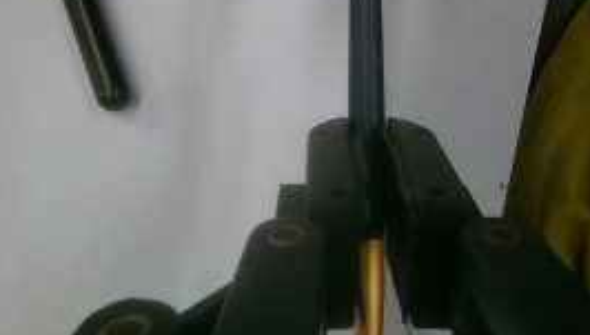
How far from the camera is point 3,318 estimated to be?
0.165m

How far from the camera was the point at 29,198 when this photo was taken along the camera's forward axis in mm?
168

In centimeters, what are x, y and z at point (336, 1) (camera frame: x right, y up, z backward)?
(1.6, 6.4, -18.1)

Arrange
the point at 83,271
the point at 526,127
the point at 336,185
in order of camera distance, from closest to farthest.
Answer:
the point at 336,185 → the point at 83,271 → the point at 526,127

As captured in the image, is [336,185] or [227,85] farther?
[227,85]

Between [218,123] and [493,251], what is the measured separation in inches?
4.93

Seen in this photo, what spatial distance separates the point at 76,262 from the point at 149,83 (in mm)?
66

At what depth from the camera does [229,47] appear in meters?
0.177

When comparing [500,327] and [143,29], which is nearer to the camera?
[500,327]

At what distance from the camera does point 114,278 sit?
0.168 m

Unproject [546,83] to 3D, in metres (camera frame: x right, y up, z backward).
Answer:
(0.142, 0.047, -0.259)

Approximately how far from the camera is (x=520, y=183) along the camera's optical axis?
253 mm

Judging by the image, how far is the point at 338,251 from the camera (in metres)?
0.076

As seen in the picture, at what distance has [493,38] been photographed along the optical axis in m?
0.184

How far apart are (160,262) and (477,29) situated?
147mm

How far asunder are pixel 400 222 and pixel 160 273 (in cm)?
11.0

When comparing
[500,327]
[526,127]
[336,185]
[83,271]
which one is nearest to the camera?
[500,327]

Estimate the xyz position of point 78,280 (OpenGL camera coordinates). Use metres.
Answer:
(-0.072, -0.037, -0.167)

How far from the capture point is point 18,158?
169mm

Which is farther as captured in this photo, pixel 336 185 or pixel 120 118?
pixel 120 118

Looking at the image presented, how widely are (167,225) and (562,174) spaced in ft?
0.649

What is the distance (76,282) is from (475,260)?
5.64 inches

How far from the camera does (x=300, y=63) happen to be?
17.8 cm
